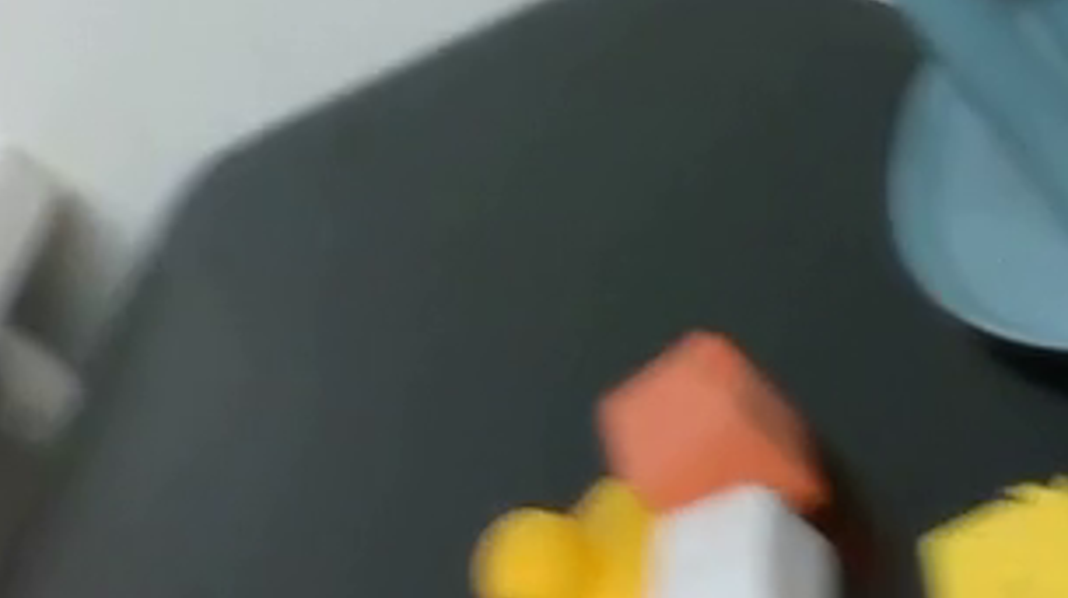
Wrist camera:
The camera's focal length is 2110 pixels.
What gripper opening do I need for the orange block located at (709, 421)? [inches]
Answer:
2.1
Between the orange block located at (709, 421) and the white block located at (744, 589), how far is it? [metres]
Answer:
0.053
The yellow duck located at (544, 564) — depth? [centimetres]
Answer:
52.5
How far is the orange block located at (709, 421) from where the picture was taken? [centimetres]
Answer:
50.6
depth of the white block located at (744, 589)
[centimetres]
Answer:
46.5
